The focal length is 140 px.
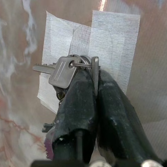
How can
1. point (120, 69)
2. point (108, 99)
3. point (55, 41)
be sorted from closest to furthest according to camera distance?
point (108, 99), point (120, 69), point (55, 41)

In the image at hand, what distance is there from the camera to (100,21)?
9.9cm

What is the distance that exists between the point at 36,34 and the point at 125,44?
0.308ft

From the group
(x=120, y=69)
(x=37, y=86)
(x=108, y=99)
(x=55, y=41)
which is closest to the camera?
(x=108, y=99)

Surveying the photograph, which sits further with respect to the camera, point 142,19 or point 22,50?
point 22,50

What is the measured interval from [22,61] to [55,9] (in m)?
0.075

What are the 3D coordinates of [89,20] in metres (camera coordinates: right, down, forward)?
(0.005, -0.048, 0.104)

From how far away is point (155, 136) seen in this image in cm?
8.8

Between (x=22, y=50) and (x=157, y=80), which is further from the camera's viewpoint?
(x=22, y=50)

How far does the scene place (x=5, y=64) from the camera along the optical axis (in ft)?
0.625

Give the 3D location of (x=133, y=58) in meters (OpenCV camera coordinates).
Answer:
(0.032, -0.016, 0.090)

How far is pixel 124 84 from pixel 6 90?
17.6 centimetres

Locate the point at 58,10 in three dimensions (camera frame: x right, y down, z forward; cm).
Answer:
(-2.2, -6.4, 12.0)

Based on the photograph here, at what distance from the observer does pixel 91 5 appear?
101mm

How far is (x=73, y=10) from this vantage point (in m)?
0.111

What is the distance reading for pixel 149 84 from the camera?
86mm

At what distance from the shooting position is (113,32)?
0.095 meters

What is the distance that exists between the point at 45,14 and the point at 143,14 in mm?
90

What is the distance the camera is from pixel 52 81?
0.118m

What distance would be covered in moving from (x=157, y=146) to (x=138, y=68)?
52 millimetres

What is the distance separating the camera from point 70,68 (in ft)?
0.362

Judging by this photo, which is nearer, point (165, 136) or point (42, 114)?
point (165, 136)
